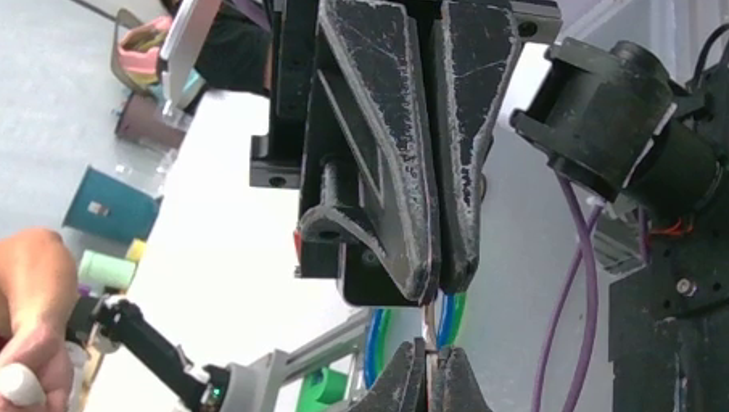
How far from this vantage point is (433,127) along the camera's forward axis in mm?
161

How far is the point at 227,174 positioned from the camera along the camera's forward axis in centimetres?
268.3

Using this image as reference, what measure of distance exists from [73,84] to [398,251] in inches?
129.89

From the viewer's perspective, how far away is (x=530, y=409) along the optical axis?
1.773 ft

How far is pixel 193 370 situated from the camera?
106.2 cm

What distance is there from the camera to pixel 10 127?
2.988m

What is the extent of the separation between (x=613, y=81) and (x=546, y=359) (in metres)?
0.249

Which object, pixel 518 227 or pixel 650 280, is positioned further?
pixel 518 227

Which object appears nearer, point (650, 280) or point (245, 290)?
point (650, 280)

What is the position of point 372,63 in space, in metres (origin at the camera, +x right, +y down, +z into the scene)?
(0.003, -0.033, 0.167)

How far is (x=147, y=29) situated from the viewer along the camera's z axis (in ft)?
10.932

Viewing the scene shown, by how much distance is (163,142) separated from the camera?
3159mm

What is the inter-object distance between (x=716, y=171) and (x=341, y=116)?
1.177ft

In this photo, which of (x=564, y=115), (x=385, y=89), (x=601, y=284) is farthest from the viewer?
(x=601, y=284)

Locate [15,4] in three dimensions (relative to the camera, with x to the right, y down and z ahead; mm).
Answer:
(-1441, -833, 3224)

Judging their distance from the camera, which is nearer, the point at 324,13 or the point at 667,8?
the point at 324,13

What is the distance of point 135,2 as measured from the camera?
346.0cm

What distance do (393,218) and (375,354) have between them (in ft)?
2.235

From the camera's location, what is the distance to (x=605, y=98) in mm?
400

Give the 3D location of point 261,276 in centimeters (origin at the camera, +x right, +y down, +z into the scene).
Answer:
(-28.0, 19.9, 199.9)

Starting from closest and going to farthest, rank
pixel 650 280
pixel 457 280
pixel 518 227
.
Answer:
pixel 457 280, pixel 650 280, pixel 518 227

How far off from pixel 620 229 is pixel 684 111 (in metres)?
0.100

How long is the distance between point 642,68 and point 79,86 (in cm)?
312.5
